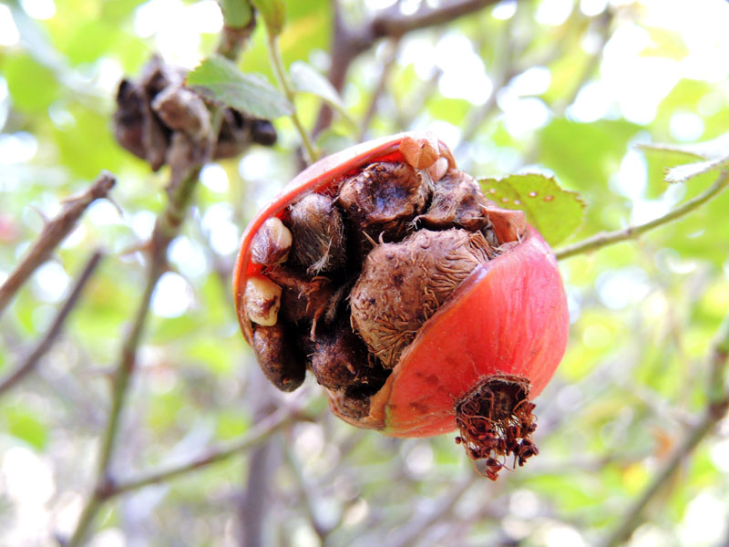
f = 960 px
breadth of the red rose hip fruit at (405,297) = 2 cm.
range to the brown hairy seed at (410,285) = 6 cm.
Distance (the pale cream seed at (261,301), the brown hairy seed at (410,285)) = 1 cm.
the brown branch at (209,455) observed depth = 10 cm.
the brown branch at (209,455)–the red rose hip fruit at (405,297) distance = 4 cm.
